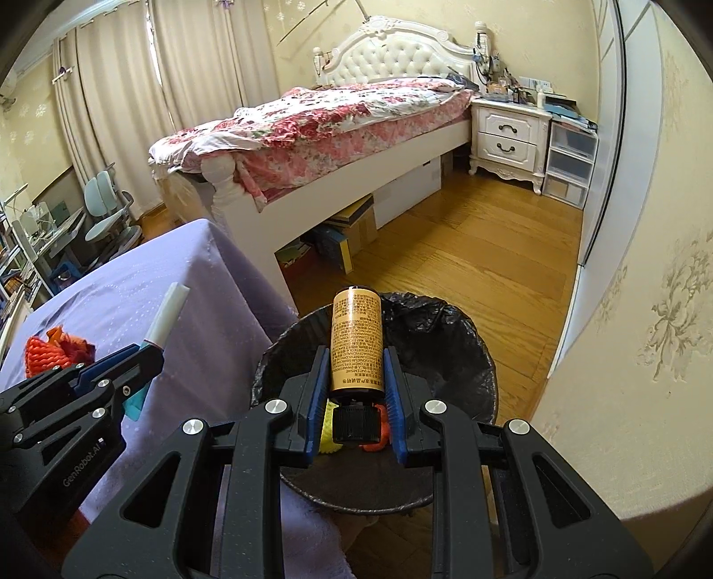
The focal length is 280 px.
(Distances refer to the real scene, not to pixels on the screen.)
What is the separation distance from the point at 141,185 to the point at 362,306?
3.08 m

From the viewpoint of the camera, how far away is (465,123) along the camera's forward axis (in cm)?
146.1

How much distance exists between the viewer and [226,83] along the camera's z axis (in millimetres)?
2115

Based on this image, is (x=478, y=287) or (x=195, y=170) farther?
(x=478, y=287)

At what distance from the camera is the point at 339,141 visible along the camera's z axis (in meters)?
0.85

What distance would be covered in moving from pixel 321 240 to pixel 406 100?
0.74 m

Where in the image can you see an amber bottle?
[357,341]

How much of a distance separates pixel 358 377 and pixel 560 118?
1.81 metres

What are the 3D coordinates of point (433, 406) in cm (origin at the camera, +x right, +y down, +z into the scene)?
(2.3, 3.6, 7.5)

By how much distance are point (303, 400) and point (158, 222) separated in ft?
9.29

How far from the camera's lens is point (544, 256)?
103.0 cm

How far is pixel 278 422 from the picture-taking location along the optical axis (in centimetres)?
6.9

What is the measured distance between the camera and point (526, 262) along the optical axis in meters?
1.02

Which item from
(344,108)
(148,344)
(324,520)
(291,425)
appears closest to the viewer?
(291,425)

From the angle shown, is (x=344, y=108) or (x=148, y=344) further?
(x=344, y=108)

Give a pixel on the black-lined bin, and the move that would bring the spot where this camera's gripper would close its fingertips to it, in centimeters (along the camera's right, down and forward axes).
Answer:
(468,339), offset (12.6, 2.3, 16.6)

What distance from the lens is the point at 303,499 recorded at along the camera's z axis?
25.9 centimetres

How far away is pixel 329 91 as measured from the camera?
1.65 m

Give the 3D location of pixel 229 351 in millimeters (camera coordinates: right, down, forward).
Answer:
(-156, 77, 302)
